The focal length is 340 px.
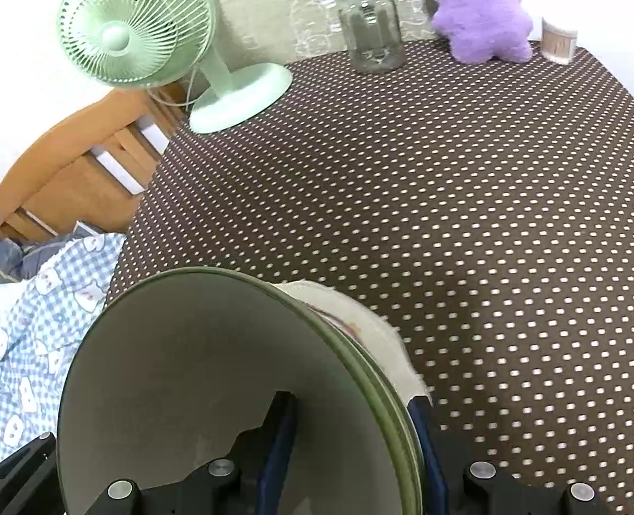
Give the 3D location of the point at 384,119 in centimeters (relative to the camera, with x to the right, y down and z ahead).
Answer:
(7.0, -15.7, 35.6)

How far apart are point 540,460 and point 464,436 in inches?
2.17

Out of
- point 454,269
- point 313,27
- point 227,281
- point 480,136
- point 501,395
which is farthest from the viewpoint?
point 313,27

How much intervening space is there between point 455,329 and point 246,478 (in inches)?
7.25

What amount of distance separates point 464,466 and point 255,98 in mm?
489

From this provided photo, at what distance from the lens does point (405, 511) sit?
0.055 meters

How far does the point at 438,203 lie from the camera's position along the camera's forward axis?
27.3 cm

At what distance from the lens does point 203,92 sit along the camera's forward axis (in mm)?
556

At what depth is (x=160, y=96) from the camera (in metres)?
0.535

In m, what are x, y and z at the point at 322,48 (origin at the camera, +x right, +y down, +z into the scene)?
(0.000, -0.357, 0.504)

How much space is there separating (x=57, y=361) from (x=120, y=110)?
580mm

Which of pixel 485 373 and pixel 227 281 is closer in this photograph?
pixel 227 281

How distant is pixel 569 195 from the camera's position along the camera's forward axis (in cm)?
23.9

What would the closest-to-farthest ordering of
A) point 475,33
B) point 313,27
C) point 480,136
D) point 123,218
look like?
point 480,136, point 475,33, point 313,27, point 123,218

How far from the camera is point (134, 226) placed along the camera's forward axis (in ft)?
1.324

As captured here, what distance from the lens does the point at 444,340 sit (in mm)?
213

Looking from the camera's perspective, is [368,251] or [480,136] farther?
[480,136]

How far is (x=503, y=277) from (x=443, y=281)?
0.046 metres

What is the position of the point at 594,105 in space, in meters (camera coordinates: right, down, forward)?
(0.330, -0.211, 0.292)

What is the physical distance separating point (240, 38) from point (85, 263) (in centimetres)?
64.7

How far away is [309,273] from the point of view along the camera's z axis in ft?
0.901

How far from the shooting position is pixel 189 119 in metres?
0.522

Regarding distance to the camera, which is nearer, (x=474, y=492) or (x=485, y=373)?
(x=474, y=492)
